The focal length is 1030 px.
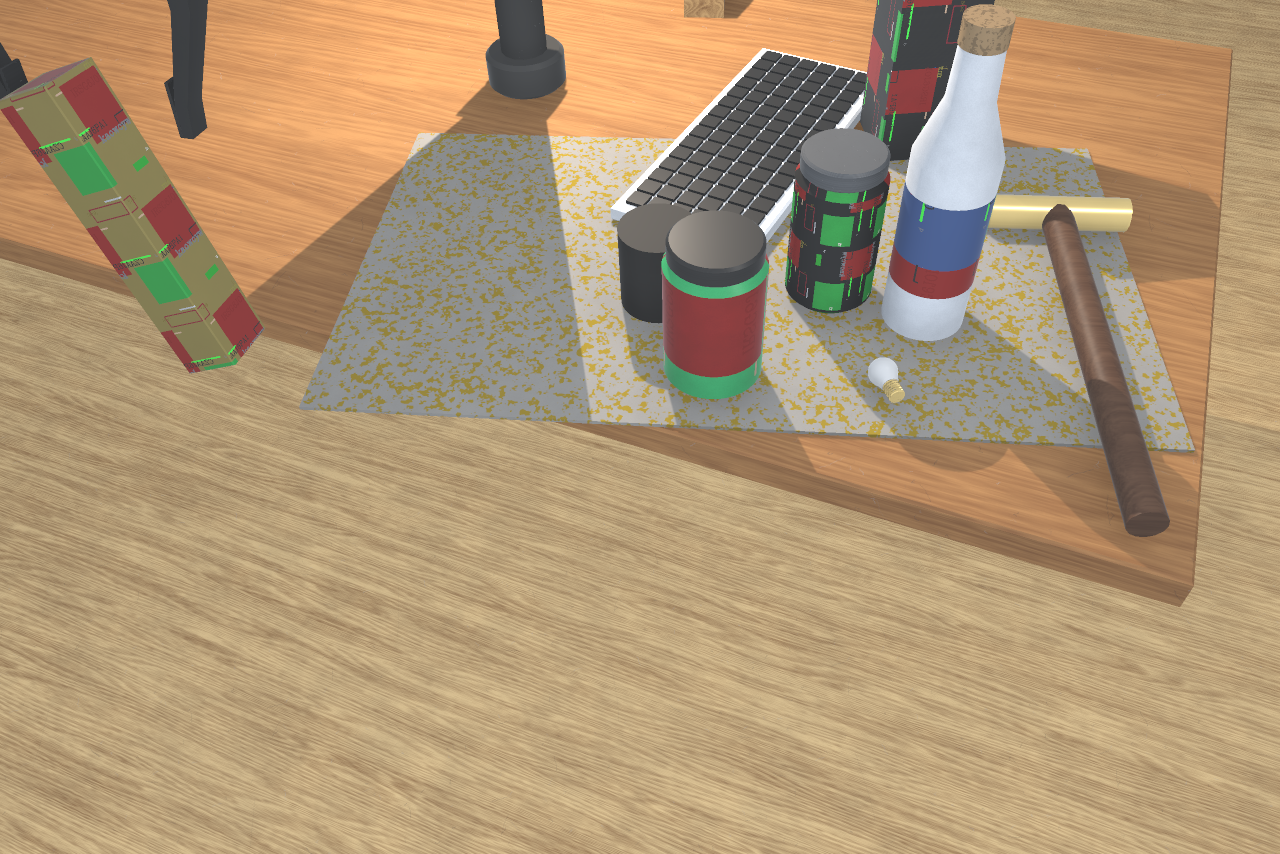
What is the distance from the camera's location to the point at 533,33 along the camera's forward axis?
972 millimetres

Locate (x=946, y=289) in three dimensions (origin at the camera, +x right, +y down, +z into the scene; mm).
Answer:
(214, -96, 716)

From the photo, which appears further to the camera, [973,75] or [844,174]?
[844,174]

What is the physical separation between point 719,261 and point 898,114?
13.20 inches

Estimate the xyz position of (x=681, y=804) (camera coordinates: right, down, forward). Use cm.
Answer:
(4.8, 43.9, 119.3)

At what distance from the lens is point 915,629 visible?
1339 millimetres

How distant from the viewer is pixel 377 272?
82.6 cm

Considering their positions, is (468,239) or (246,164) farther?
(246,164)

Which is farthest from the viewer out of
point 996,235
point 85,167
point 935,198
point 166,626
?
point 166,626

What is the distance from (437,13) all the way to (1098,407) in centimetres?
82.6

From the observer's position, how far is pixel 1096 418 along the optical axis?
67.9 centimetres

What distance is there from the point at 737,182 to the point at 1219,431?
42.19 inches

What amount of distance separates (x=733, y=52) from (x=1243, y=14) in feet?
6.56

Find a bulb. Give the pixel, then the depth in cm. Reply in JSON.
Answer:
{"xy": [886, 378], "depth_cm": 70.4}

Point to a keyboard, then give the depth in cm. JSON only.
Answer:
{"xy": [751, 140], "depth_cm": 91.3}

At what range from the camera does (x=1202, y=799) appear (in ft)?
3.86

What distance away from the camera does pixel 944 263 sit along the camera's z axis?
0.70 meters

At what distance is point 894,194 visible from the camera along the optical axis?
0.88 meters

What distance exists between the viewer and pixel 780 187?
86.0 cm
